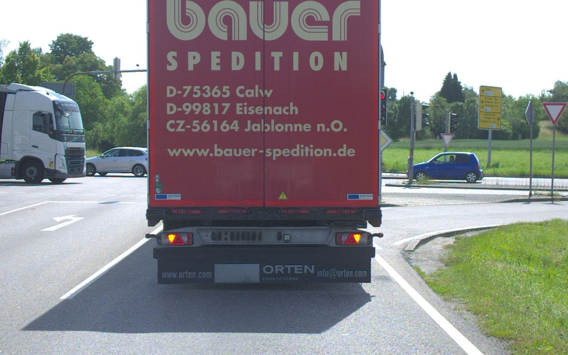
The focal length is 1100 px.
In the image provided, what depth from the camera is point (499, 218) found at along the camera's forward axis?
27.2 m

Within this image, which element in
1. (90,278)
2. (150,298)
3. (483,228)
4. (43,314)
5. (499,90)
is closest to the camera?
(43,314)

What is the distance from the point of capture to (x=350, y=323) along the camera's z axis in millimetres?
10055

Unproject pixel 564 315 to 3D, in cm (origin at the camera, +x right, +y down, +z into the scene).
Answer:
(263, 129, 1037)

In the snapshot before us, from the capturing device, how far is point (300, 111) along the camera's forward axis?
12.1 meters

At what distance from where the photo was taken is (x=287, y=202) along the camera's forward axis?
11.9 metres

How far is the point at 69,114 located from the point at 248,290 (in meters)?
33.2

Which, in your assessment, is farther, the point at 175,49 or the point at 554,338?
the point at 175,49

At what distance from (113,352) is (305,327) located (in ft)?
6.47

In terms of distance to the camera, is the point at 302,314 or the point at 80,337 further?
the point at 302,314

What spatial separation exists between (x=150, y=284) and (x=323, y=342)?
13.7 ft

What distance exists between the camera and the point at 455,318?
34.5 ft

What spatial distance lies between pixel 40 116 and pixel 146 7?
33.5 meters

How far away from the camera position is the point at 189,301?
37.5 ft

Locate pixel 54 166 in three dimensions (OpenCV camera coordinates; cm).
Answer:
(-916, -42, 4407)

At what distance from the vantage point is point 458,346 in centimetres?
887

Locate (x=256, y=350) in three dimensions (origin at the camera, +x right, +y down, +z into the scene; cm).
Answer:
(-22, 134, 857)

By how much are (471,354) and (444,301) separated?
122 inches

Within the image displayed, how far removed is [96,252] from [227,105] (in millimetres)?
5610

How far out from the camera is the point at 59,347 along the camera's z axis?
8.62 meters

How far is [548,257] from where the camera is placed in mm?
19030

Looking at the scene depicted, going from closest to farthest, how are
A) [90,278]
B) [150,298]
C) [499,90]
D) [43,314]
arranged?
1. [43,314]
2. [150,298]
3. [90,278]
4. [499,90]

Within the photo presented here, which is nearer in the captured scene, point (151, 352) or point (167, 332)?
point (151, 352)
